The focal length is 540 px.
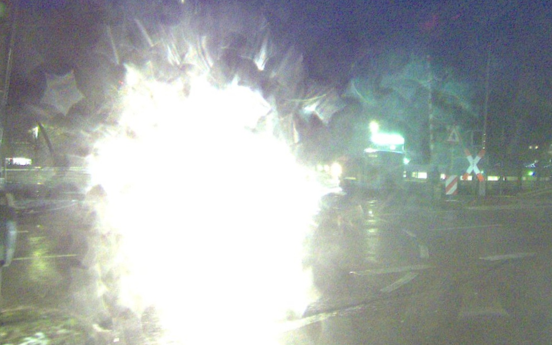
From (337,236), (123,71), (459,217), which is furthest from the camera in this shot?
(123,71)

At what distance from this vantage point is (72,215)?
13.6 metres

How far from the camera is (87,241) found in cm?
959

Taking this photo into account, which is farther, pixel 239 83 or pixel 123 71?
pixel 239 83

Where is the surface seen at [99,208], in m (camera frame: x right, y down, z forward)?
(-5.02, 0.97, 14.92)

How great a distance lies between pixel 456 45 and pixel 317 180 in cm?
1564

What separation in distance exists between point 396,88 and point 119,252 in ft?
56.8

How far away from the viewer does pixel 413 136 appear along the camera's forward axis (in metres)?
23.9

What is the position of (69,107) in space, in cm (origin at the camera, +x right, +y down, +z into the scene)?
(-1999, -606, 5046)

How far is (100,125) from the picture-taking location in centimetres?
5454

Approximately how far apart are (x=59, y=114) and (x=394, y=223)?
40.1 metres

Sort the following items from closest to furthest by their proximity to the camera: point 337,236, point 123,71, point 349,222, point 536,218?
point 337,236, point 349,222, point 536,218, point 123,71

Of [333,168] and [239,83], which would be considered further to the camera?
[239,83]

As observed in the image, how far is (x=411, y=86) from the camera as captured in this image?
2370 centimetres

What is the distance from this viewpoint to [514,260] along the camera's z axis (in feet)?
30.3

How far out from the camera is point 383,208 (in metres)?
18.2

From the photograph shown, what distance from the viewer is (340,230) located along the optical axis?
12406 millimetres

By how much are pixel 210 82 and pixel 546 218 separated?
44.1m

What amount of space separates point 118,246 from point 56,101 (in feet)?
135

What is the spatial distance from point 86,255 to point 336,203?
1270cm

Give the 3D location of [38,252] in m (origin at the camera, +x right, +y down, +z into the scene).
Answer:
(-3.83, 1.26, 8.37)

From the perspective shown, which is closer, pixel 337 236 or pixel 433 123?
pixel 337 236

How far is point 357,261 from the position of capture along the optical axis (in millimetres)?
8697
